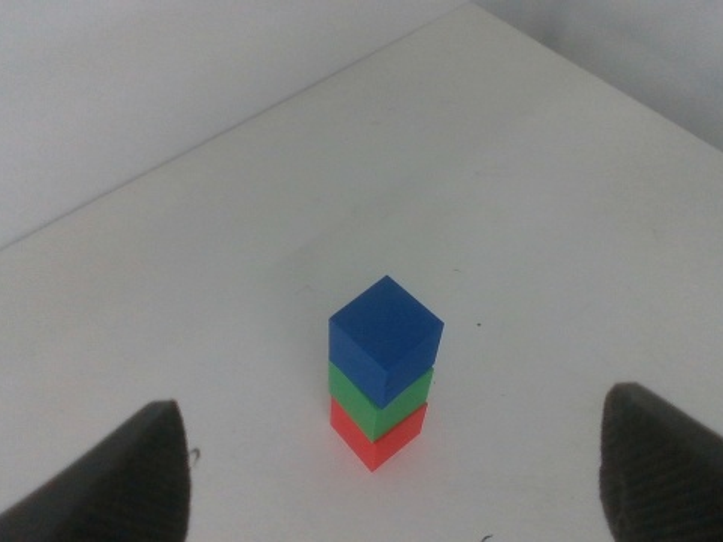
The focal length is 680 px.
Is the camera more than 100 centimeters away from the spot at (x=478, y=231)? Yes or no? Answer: no
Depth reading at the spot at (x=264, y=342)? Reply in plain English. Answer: 58.1 centimeters or so.
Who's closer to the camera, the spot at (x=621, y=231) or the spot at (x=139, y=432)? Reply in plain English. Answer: The spot at (x=139, y=432) is closer to the camera.
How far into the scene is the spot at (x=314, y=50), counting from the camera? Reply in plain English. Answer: It's 74.7 centimeters away.
